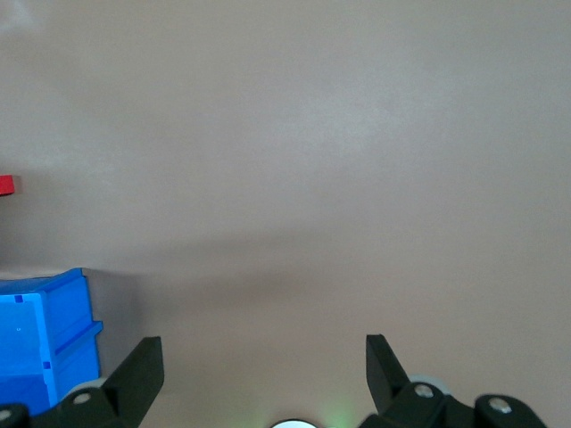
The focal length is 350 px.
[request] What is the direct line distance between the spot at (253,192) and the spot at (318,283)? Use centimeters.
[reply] 22.1
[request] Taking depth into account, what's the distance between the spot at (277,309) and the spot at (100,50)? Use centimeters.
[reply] 60.6
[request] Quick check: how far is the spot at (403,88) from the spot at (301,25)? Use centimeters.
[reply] 22.0
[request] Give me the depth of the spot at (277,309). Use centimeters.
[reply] 69.8
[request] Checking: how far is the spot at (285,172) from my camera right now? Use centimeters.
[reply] 66.1
